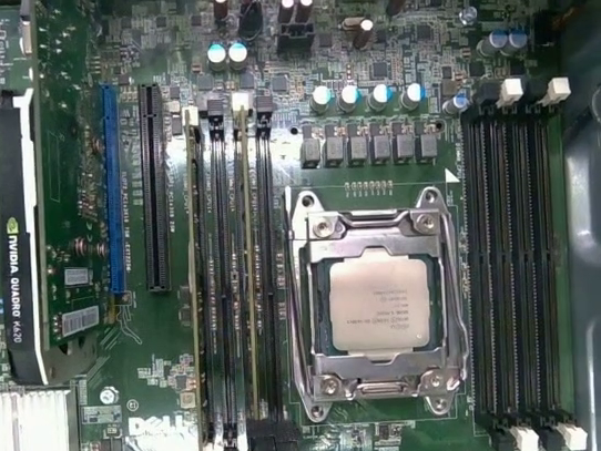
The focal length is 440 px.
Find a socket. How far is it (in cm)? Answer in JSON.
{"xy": [379, 299], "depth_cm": 19.0}
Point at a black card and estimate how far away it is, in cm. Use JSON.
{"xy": [14, 221], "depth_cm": 12.7}
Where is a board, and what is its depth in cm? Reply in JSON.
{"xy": [167, 443], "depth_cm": 19.6}
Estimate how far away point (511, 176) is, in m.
0.197
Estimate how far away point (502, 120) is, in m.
0.192
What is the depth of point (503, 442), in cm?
18.0
